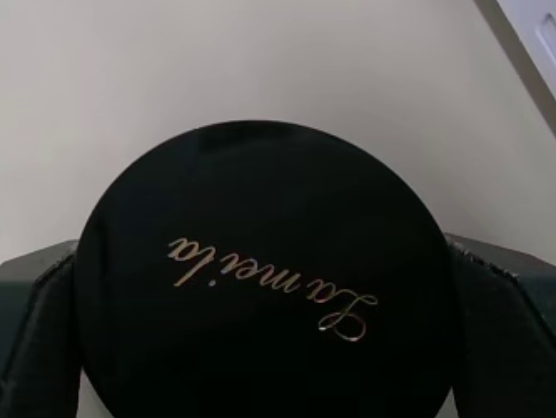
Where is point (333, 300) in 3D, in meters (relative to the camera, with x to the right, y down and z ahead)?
(0.007, 0.011, 0.083)

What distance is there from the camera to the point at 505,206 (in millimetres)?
126

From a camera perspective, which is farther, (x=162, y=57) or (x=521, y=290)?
(x=162, y=57)

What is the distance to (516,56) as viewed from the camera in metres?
0.144

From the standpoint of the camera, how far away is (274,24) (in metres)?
0.140

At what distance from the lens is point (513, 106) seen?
138 mm

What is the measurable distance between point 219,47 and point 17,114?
43 mm

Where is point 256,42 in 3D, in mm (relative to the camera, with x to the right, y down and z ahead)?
(-5, -35, 137)

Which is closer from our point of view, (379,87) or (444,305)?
(444,305)

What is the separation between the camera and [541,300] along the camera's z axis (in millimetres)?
72

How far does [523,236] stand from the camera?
0.124 m

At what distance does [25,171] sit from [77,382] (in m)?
0.048

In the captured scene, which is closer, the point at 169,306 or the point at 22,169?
the point at 169,306

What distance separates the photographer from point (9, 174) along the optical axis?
115 mm

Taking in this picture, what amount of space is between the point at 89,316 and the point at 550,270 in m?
0.054

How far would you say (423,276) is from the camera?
0.284 feet

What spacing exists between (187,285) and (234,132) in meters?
0.024

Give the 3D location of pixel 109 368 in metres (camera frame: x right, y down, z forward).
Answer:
(-0.019, 0.018, 0.074)

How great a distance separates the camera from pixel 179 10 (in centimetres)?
13.8

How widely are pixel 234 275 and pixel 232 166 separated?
0.016 metres

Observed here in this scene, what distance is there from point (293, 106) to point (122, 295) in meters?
0.065
